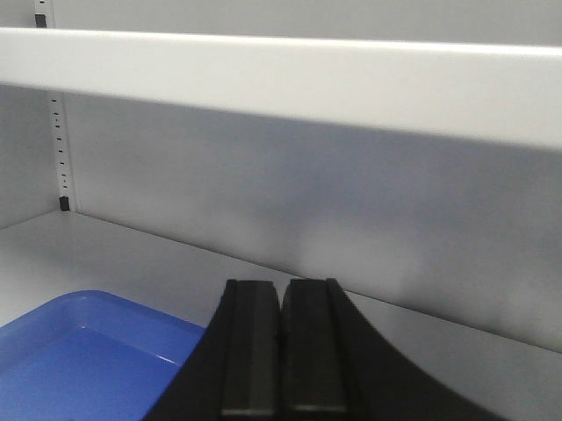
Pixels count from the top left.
Q: Give the depth of the spot at pixel [407, 95] relative to the camera. (in centimeters)
A: About 8.7 centimetres
Q: What distance separates the spot at pixel [75, 210] from the camera? (in centimeters)
A: About 72.7 centimetres
Q: Along the viewing direction, how far away is the spot at pixel [219, 331]? (in centimeters)
A: About 9.6 centimetres
Q: Depth to the spot at pixel [507, 266], please. (in centimeters)
A: About 44.4 centimetres
Q: Looking at this photo, what's the depth of the spot at pixel [97, 351]? (in centimeters)
A: About 40.4 centimetres
